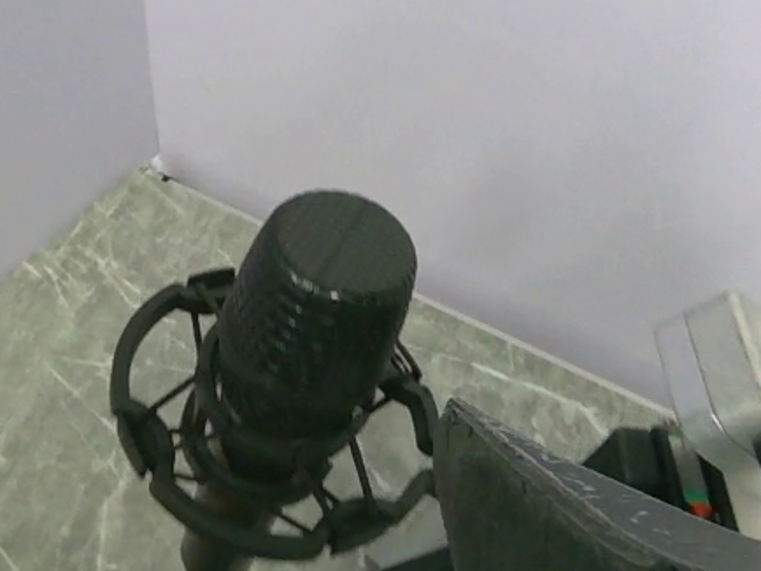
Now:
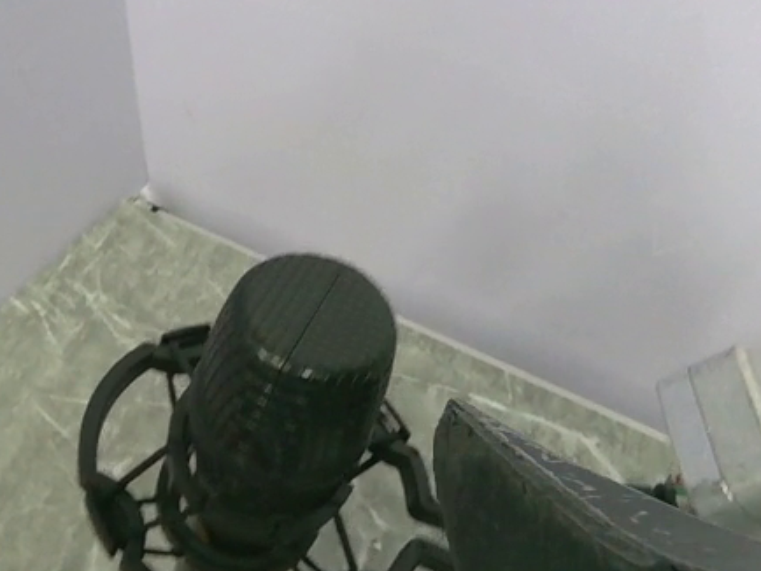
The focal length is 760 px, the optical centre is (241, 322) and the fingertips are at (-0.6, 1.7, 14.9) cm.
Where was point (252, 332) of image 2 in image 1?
[284, 257]
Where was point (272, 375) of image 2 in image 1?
[302, 297]
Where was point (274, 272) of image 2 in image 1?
[304, 204]
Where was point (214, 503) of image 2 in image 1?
[240, 426]
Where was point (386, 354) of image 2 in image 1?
[407, 286]
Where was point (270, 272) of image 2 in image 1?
[301, 204]
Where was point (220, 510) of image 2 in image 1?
[245, 432]
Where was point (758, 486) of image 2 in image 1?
[745, 415]
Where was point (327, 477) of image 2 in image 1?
[347, 400]
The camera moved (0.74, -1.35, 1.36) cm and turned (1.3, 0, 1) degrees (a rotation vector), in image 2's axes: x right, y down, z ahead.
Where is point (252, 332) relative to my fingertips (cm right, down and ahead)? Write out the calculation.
In image 1: (284, 257)
Lens distortion: small
With the camera's turn undone = (284, 257) rotated by (-1.3, 0, -1) degrees = (283, 274)
Shift in y = 274 − 332 = -58 px
Pixels from centre = 274 − 322 = -48 px
Depth = (focal length × move down − pixels from centre × move ahead) ÷ shift = (760 × (-1.35) − (-48) × 1.36) ÷ (-58) = (-1026 − (-65.28)) ÷ (-58) = -960.72 ÷ (-58) = 16.6 cm
Right of the camera = (x − centre x) × depth ÷ focal length = (252 − 241) × 16.6 ÷ 760 = 0.2 cm
Down from the camera = (y − centre y) × depth ÷ focal length = (332 − 322) × 16.6 ÷ 760 = 0.2 cm
From the fingertips = (right, down, depth) − fingertips = (0.2, 0.2, 16.6) − (-0.6, 1.7, 14.9) = (0.8, -1.5, 1.7) cm
Would the fingertips close on that exact spot? no
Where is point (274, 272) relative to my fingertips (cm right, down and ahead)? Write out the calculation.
In image 1: (304, 204)
Lens distortion: small
With the camera's turn undone = (304, 204) rotated by (-1.3, 0, -1) degrees = (302, 221)
Shift in y = 221 − 272 = -51 px
Pixels from centre = 221 − 322 = -101 px
Depth = (focal length × move down − pixels from centre × move ahead) ÷ shift = (760 × (-1.35) − (-101) × 1.36) ÷ (-51) = (-1026 − (-137.36)) ÷ (-51) = -888.64 ÷ (-51) = 17.4 cm
Right of the camera = (x − centre x) × depth ÷ focal length = (274 − 241) × 17.4 ÷ 760 = 0.8 cm
Down from the camera = (y − centre y) × depth ÷ focal length = (272 − 322) × 17.4 ÷ 760 = -1.1 cm
From the fingertips = (right, down, depth) − fingertips = (0.8, -1.1, 17.4) − (-0.6, 1.7, 14.9) = (1.4, -2.8, 2.5) cm
Would the fingertips close on that exact spot? no
